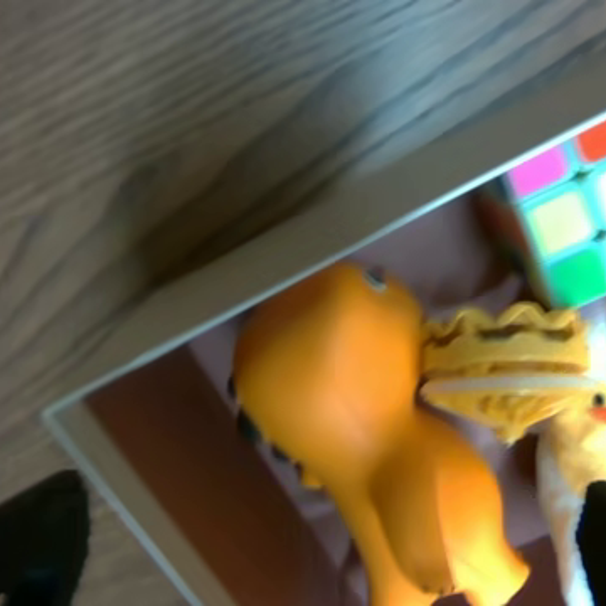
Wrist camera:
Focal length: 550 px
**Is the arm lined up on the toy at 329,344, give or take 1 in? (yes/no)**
yes

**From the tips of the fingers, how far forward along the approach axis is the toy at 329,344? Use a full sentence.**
Along the gripper's pointing direction, the toy at 329,344 lies ahead of the fingertips by 7.3 cm.

